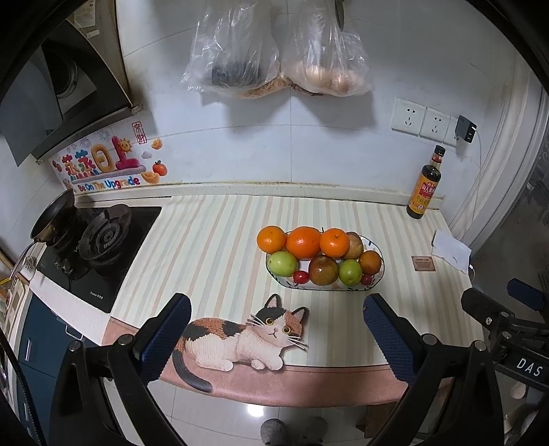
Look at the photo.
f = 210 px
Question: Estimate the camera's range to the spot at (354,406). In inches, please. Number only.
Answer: 11.1

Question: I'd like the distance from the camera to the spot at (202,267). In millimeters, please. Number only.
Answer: 496

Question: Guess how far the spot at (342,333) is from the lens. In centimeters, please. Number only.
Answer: 37.7

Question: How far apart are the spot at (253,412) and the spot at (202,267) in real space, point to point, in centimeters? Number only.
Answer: 89.1

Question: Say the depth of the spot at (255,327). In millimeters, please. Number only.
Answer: 397

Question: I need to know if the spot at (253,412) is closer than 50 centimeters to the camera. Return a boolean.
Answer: false

